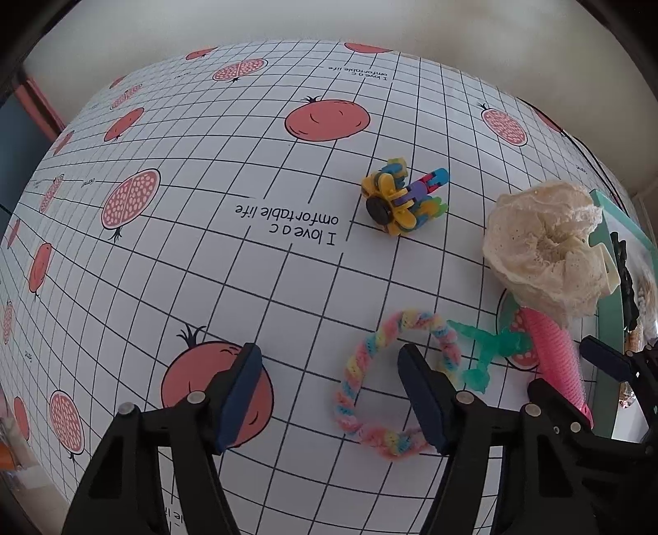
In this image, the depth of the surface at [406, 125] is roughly one hundred sixty-eight millimetres.
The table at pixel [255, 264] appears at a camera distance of one hundred thirty-four millimetres.
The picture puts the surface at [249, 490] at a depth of ninety-eight millimetres.
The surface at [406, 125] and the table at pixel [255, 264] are one hundred fifty-eight millimetres apart.
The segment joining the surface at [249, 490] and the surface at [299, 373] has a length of seventy-eight millimetres.
